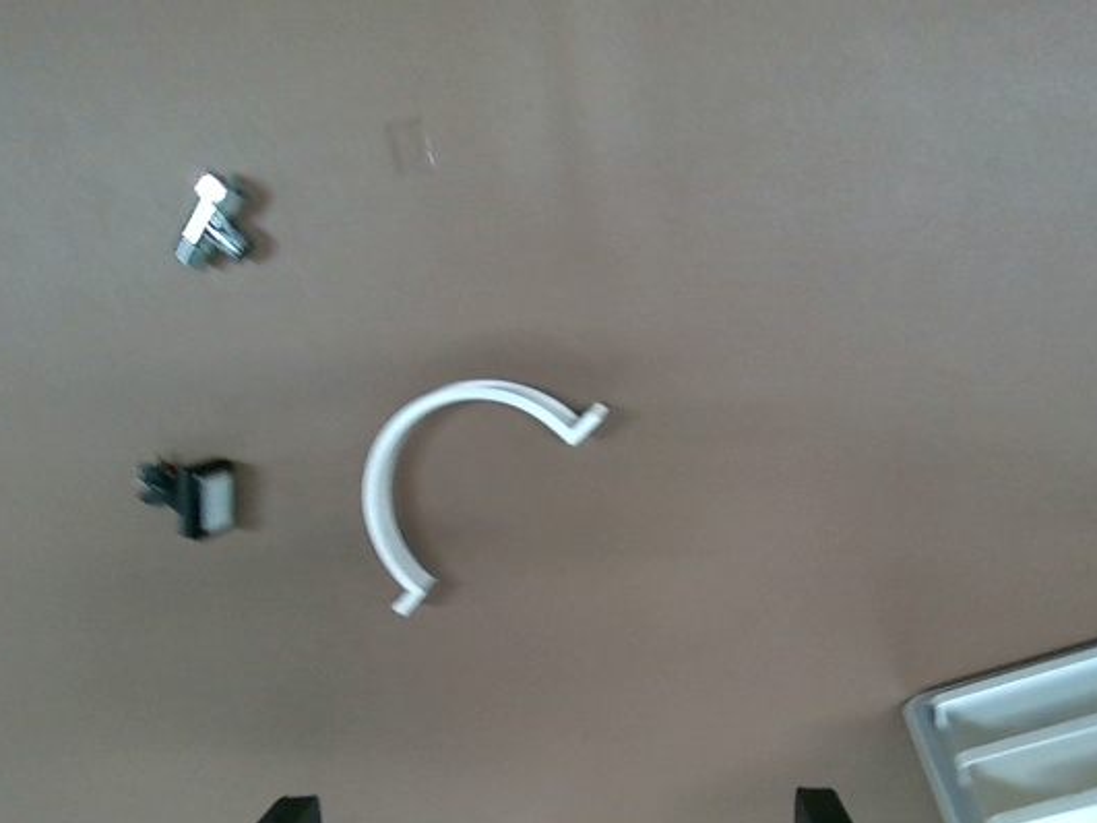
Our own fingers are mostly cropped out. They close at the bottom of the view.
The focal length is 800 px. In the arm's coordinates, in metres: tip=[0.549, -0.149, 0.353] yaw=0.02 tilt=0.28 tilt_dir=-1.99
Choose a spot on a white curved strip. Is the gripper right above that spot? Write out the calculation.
White curved strip: at (573, 424)
Where the gripper would land: (665, 412)
Offset right in the picture ≈ -0.055 m
Offset up in the picture ≈ -0.004 m
Picture right, in the arm's axes = (cos(yaw), sin(yaw)) = (cos(0.02), sin(0.02)) = (1.000, 0.020)
Picture up, in the arm's axes = (-sin(yaw), cos(yaw)) = (-0.020, 1.000)
Move = offset right × picture right + offset up × picture up = -0.055 × (1.000, 0.020) + (-0.004) × (-0.020, 1.000) = (-0.055, -0.005) m
Goal = tip + move = (0.549, -0.149) + (-0.055, -0.005) = (0.494, -0.154) m
Distance to move = √((-0.055)² + (-0.005)²) = 0.055 m
Lined up (within 0.02 m)? 0.055 ≥ 0.02, so no
